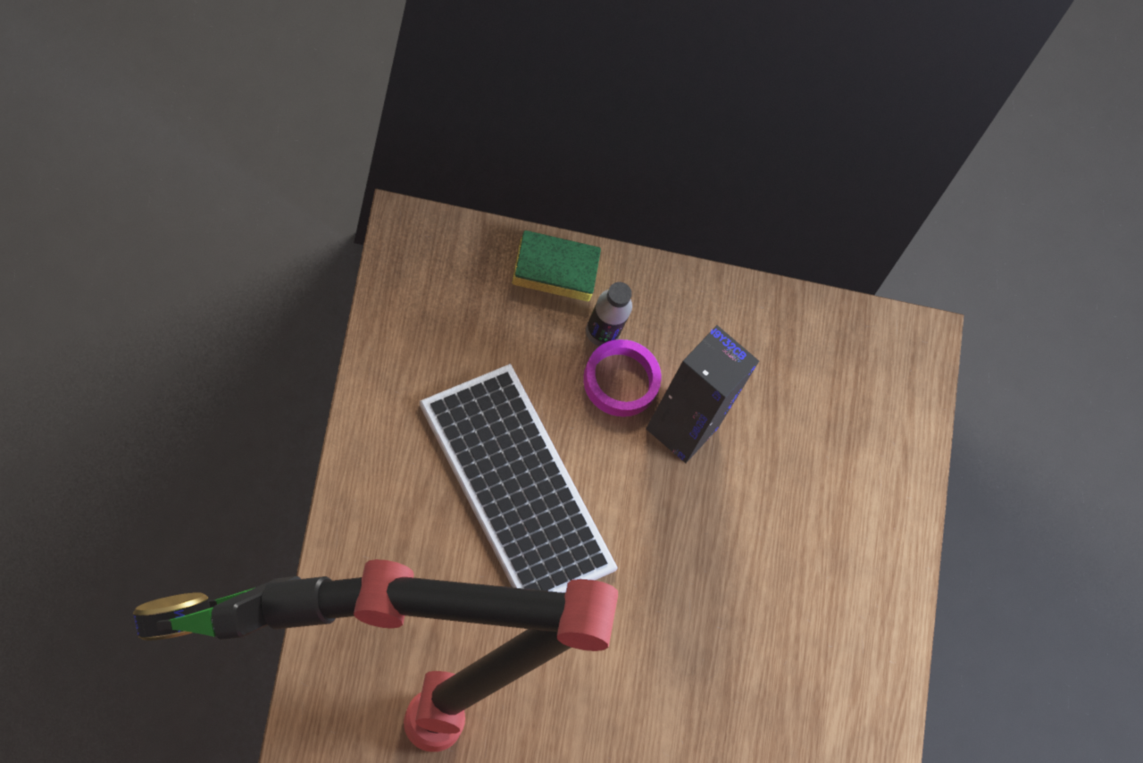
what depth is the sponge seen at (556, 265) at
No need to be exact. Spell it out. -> Eleven feet.
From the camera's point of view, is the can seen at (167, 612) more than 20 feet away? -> No.
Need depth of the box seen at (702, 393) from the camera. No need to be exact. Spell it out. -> Ten feet.
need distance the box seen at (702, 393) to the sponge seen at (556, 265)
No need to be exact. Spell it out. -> One foot.
